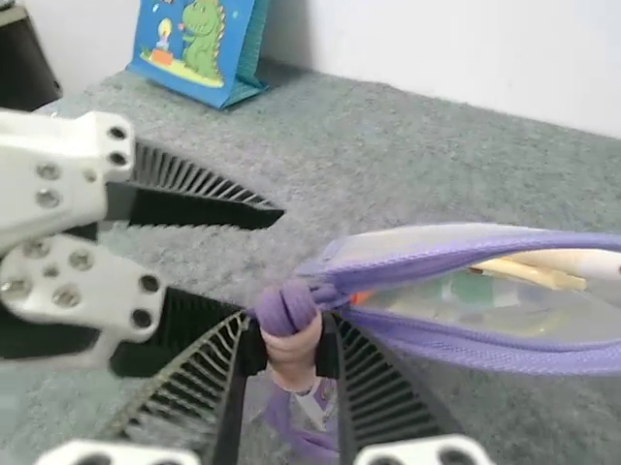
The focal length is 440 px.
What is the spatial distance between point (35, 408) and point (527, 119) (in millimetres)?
490

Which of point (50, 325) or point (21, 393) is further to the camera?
point (21, 393)

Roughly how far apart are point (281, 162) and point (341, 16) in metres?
0.219

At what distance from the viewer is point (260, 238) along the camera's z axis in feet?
1.179

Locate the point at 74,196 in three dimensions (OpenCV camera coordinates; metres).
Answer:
(-0.062, -0.009, 0.110)

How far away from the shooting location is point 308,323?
11.5 cm

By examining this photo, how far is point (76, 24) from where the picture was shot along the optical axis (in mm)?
876

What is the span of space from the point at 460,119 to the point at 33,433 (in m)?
0.454

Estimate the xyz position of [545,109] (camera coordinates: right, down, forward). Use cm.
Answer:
(23.2, -12.7, 45.1)

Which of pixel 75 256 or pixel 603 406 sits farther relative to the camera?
pixel 603 406

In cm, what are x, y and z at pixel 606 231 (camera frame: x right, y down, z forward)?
(21.8, -0.2, 33.3)

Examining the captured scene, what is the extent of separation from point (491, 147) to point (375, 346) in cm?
37.3

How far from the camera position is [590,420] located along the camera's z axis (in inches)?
9.18

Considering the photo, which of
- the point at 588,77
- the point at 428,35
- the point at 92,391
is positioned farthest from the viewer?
the point at 428,35

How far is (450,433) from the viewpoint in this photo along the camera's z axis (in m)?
0.079

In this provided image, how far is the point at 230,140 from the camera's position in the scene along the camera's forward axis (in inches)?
18.91

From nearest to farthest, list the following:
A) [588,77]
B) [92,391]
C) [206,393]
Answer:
[206,393] < [92,391] < [588,77]

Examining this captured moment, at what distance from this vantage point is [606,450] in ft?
0.725

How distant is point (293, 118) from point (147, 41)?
24.9 centimetres

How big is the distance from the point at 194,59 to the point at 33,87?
775 millimetres

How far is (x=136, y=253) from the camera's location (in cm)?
36.1

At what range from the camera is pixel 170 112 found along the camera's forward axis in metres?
0.542

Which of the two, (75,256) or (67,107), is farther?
(67,107)
